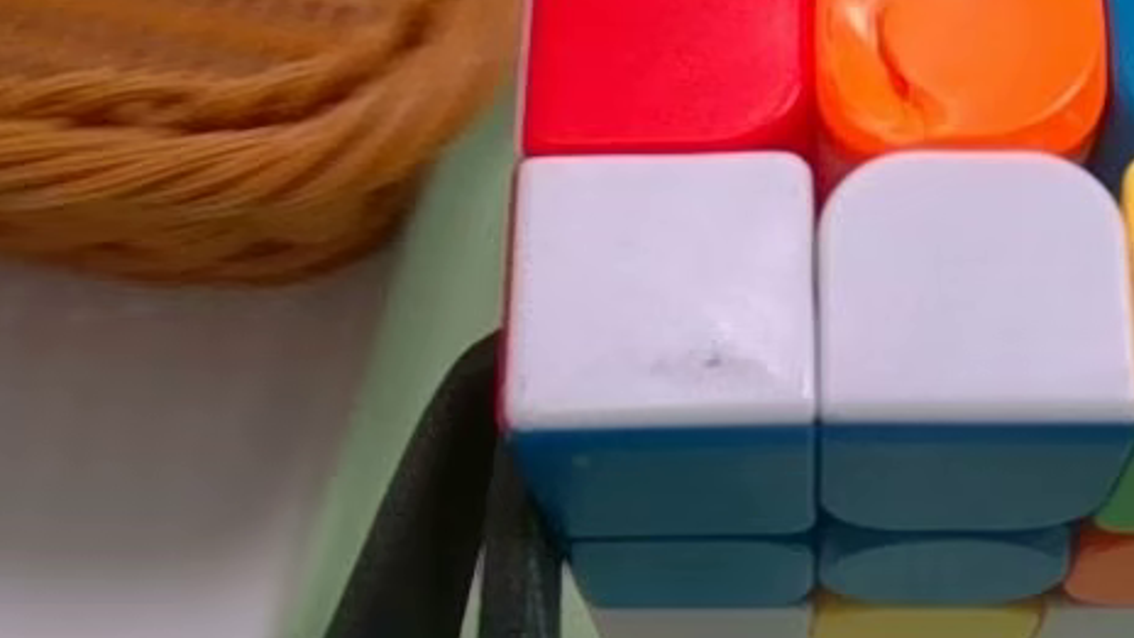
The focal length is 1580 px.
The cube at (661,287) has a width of 0.8 inches.
